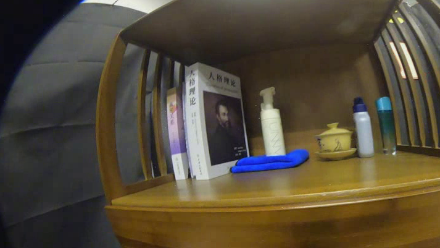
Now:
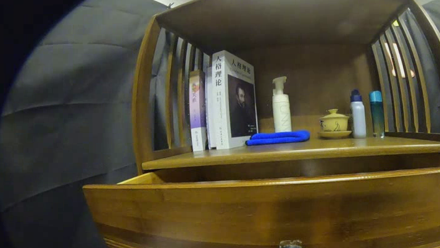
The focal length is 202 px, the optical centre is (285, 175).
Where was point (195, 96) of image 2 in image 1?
[173, 117]
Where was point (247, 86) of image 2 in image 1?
[232, 102]
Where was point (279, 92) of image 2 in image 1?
[267, 106]
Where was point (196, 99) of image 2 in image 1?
[174, 121]
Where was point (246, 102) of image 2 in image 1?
[230, 121]
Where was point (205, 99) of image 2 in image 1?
[183, 120]
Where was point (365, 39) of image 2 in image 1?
[365, 37]
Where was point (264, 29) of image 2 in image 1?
[246, 34]
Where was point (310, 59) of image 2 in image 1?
[304, 64]
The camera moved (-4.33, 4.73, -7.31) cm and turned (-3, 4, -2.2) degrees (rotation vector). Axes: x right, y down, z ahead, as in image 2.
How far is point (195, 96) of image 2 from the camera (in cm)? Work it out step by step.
Match in image 1: (173, 117)
Lens distortion: too large to triangulate
Depth by eye ~ 41.6 cm
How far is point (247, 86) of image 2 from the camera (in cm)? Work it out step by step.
Match in image 1: (232, 102)
Lens distortion: too large to triangulate
Depth by eye ~ 47.3 cm
